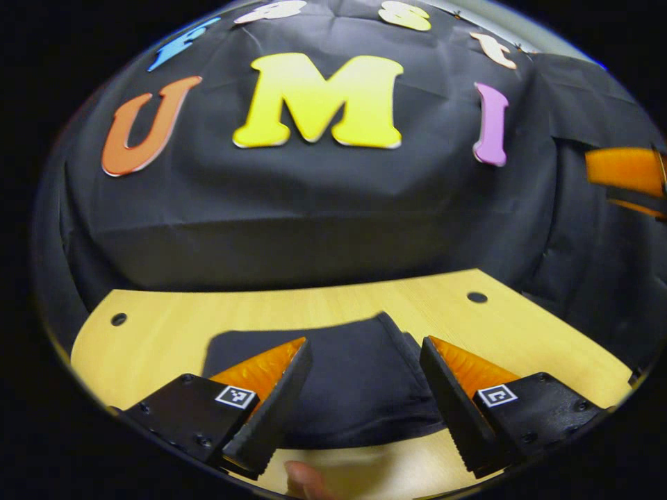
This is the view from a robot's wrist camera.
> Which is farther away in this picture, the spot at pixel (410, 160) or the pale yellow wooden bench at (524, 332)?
spot at pixel (410, 160)
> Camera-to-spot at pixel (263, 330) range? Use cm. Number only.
36.7
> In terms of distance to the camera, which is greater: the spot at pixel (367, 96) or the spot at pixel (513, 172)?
spot at pixel (513, 172)
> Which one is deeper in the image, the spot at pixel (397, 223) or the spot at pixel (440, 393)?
spot at pixel (397, 223)
